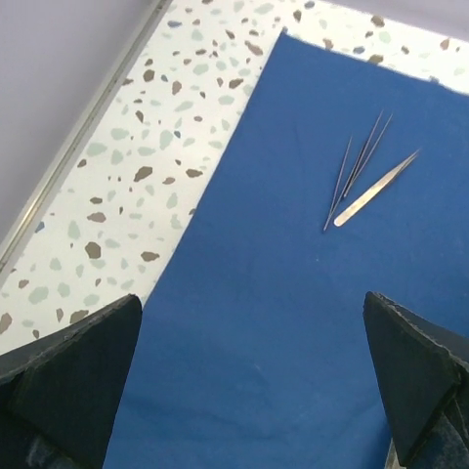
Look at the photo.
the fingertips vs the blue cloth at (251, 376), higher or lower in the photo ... Higher.
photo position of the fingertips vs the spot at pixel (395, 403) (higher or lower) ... Higher.
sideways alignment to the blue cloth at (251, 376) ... Left by 1.3 cm.
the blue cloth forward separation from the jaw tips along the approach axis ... 6.3 cm.
